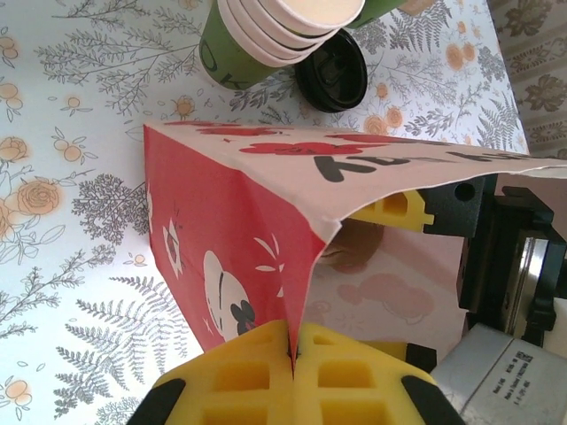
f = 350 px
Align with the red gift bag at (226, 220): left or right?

The lateral correction needed for the red gift bag at (226, 220) is to the left.

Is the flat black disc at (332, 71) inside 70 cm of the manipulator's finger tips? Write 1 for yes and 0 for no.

1

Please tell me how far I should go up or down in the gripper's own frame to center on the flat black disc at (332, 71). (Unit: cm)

In the end effector's frame, the vertical correction needed to align with the flat black disc at (332, 71) is 4.6 cm up.

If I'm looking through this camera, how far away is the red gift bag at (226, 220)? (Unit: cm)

The camera is separated from the red gift bag at (226, 220) by 12.6 cm.

